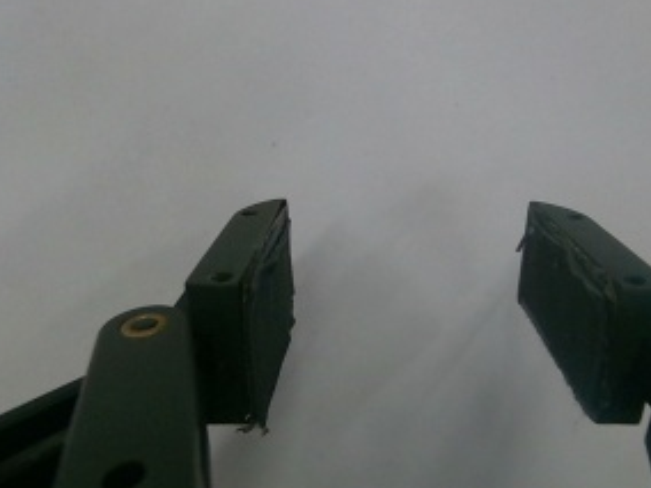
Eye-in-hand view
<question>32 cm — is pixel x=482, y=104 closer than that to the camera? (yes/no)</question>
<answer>yes</answer>
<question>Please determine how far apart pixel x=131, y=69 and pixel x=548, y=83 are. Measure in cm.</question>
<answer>approximately 11.9 cm</answer>
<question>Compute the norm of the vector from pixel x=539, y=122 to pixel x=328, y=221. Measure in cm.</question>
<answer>approximately 6.9 cm</answer>
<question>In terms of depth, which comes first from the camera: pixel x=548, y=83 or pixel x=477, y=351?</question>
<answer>pixel x=477, y=351</answer>
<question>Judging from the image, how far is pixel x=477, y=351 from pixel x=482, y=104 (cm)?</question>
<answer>approximately 7.1 cm</answer>
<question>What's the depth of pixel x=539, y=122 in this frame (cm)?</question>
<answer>approximately 13.9 cm</answer>
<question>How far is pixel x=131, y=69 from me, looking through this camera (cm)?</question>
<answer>approximately 14.1 cm</answer>
